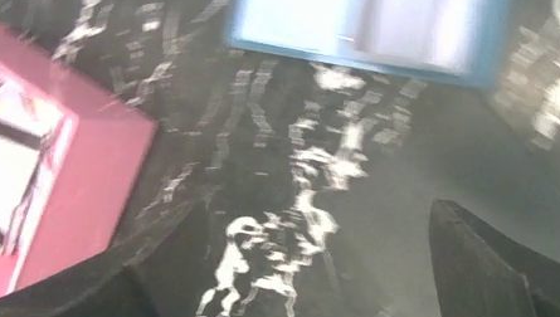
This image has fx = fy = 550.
From the lens, the point at x=106, y=185 is about 35.5 cm away.
Of the point at x=190, y=195 and the point at x=506, y=170, the more distant from the viewpoint is the point at x=190, y=195.
Measured from the camera, the point at x=139, y=225 is 38.0 cm away.
In this image, the depth of the point at x=208, y=66 is roughly 35.1 cm.
Ranking the point at x=141, y=52 and the point at x=471, y=48 by depth, the farther comes out as the point at x=141, y=52.
distance from the point at x=208, y=66 to the point at x=190, y=195 is roughly 8.4 cm
Straight-line distance, the point at x=471, y=48 to the point at x=139, y=225: 24.4 cm.
